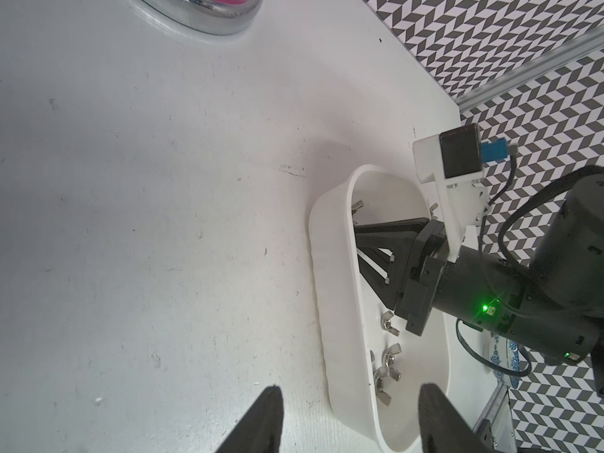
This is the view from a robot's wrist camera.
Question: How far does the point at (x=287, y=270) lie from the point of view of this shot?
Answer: 240 millimeters

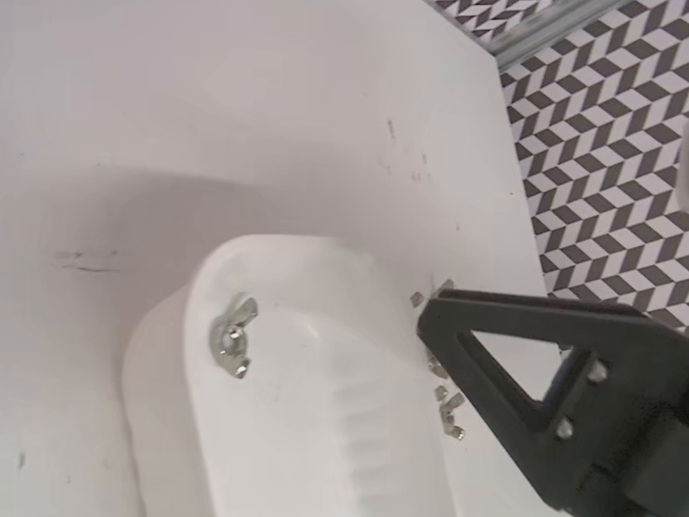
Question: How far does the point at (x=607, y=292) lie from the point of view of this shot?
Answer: 747 millimeters

